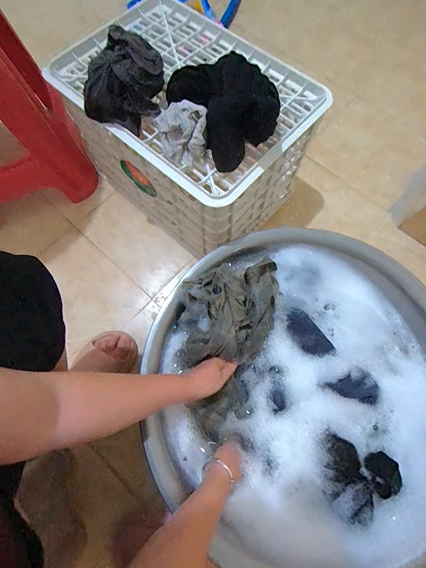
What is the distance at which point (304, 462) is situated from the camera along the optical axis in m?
0.420

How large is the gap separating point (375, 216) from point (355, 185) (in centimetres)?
11.6

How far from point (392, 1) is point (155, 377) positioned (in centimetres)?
165.3

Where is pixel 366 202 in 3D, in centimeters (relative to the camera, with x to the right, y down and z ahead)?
(43.7, -23.1, 74.0)

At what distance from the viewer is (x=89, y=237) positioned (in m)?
0.714

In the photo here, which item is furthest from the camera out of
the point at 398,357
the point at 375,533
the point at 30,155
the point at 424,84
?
the point at 424,84

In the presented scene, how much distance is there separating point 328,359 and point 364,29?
1174 mm

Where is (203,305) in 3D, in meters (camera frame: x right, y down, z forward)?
(-0.016, 0.037, 0.452)

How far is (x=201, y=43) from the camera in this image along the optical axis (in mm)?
543

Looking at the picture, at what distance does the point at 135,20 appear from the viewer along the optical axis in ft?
1.924

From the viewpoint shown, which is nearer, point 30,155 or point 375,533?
point 375,533

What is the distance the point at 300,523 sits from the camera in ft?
1.282

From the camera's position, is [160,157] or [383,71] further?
[383,71]

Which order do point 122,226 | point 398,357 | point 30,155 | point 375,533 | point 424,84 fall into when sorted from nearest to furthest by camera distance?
point 375,533 → point 398,357 → point 122,226 → point 30,155 → point 424,84

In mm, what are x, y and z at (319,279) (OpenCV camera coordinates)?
(210, -10, 511)

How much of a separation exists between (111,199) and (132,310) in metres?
0.334

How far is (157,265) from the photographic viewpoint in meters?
0.679

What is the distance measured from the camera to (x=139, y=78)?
17.08 inches

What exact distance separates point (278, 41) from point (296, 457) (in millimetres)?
1169

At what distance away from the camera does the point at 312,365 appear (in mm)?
467

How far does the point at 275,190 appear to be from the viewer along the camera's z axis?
23.63 inches

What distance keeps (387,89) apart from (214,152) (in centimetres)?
82.8

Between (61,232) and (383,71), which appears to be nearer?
(61,232)
